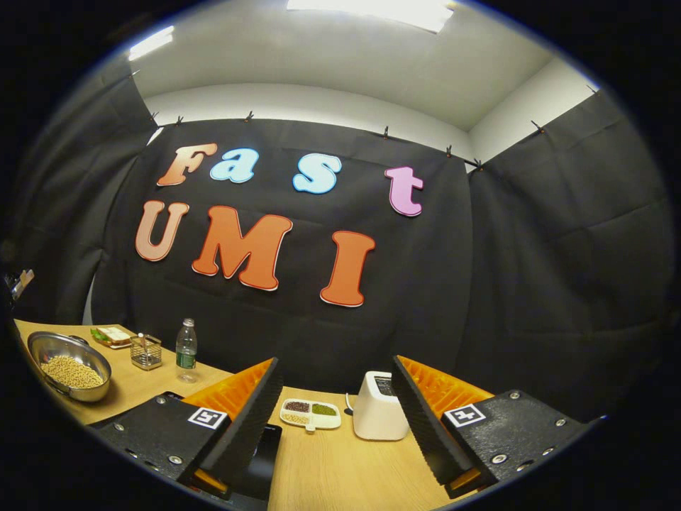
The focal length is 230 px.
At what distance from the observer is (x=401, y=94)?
4.387ft

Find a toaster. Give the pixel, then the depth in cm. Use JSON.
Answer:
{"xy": [378, 415], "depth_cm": 41.6}

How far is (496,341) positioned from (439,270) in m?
0.384

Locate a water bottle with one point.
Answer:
(186, 349)

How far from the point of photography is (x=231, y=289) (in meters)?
0.691

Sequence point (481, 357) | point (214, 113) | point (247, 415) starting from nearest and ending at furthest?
1. point (247, 415)
2. point (481, 357)
3. point (214, 113)

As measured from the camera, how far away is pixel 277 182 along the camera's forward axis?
757 millimetres

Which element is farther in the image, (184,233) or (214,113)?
(214,113)

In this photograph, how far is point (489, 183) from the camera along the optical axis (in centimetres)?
84.2

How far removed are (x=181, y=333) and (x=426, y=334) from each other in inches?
31.80

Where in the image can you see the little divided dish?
[310, 414]

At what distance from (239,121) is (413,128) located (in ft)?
4.033

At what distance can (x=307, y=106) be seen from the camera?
4.443ft

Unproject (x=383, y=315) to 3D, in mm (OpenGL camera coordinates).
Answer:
(149, -234, -747)

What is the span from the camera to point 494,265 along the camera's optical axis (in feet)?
2.425

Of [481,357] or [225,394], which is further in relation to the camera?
[481,357]

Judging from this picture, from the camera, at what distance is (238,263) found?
69.3cm

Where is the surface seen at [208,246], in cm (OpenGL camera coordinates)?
(-45.6, 3.7, -68.9)

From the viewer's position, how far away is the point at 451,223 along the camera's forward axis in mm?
831

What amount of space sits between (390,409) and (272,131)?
4.002 ft
